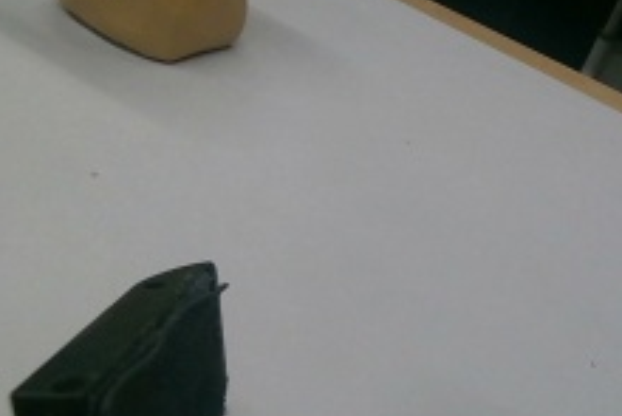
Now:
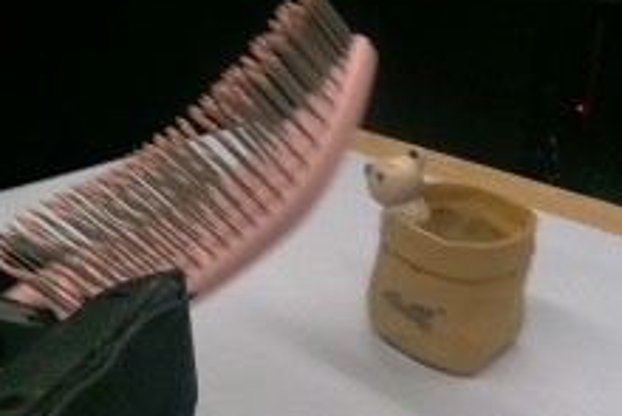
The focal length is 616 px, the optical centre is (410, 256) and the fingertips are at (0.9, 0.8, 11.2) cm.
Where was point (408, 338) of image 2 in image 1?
[92, 4]
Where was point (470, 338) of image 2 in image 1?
[165, 8]
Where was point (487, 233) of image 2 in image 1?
out of view
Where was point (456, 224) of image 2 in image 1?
out of view
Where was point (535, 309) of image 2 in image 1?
[270, 28]
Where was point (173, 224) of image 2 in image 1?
out of view
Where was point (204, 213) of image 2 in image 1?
out of view
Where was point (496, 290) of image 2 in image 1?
out of view
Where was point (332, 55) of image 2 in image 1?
out of view
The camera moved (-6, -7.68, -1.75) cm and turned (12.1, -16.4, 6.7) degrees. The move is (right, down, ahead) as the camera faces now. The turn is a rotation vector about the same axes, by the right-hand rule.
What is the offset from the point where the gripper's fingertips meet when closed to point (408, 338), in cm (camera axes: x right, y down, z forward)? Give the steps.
Match in image 1: (92, 4)
Lens distortion: small
Corrected for the turn = (92, 4) rotated by (-12.1, 16.4, -6.7) degrees = (286, 186)
Disparity in y = 186 - 338 = -152 px
Pixels from centre = 186 - 256 = -70 px
Depth = (focal length * move down - pixels from centre * move ahead) / disparity = (616 * (-7.68) - (-70) * (-1.75)) / (-152) = (-4730.88 - 122.5) / (-152) = -4853.38 / (-152) = 31.9 cm
Right of the camera = (x - centre x) * depth / focal length = (408 - 410) * 31.9 / 616 = -0.1 cm
Down from the camera = (y - centre y) * depth / focal length = (338 - 256) * 31.9 / 616 = 4.2 cm
Offset = (right, down, depth) - fingertips = (-0.1, 4.2, 31.9) - (0.9, 0.8, 11.2) = (-1.0, 3.4, 20.7) cm
Between the fingers? no
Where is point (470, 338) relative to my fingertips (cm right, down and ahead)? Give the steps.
Match in image 1: (165, 8)
Lens distortion: small
Corrected for the turn = (165, 8) rotated by (-12.1, 16.4, -6.7) degrees = (344, 178)
Disparity in y = 178 - 338 = -160 px
Pixels from centre = 178 - 256 = -78 px
Depth = (focal length * move down - pixels from centre * move ahead) / disparity = (616 * (-7.68) - (-78) * (-1.75)) / (-160) = (-4730.88 - 136.5) / (-160) = -4867.38 / (-160) = 30.4 cm
Right of the camera = (x - centre x) * depth / focal length = (470 - 410) * 30.4 / 616 = 3.0 cm
Down from the camera = (y - centre y) * depth / focal length = (338 - 256) * 30.4 / 616 = 4.0 cm
Offset = (right, down, depth) - fingertips = (3.0, 4.0, 30.4) - (0.9, 0.8, 11.2) = (2.1, 3.2, 19.2) cm
Between the fingers? no
